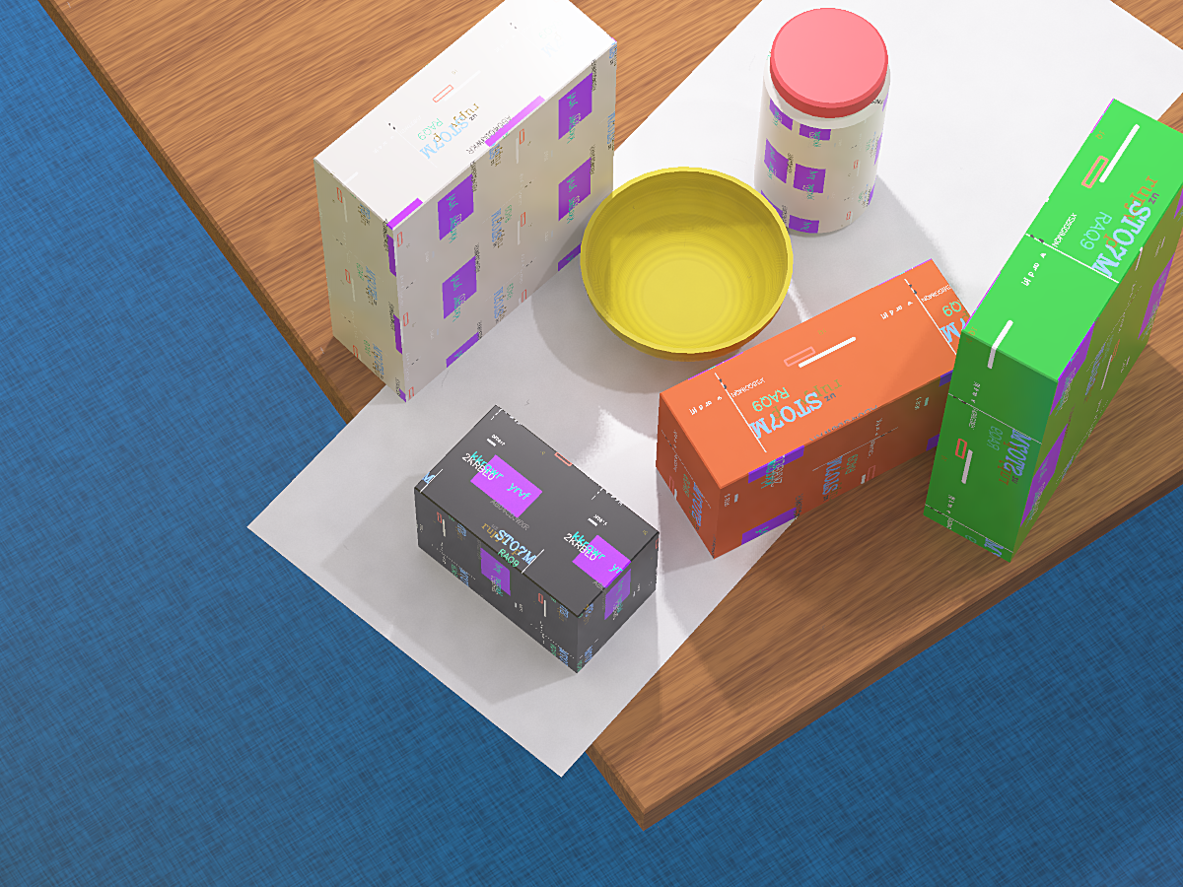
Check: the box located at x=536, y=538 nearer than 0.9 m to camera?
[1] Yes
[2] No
2

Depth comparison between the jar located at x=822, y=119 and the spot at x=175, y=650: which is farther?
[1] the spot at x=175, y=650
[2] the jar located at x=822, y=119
1

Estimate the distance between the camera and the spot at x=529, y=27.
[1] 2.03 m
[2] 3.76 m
1

